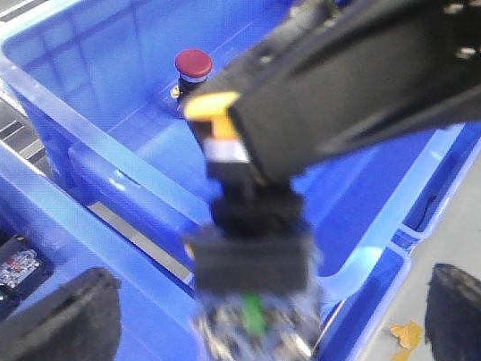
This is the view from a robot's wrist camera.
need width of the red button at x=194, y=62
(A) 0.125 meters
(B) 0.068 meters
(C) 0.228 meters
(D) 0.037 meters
D
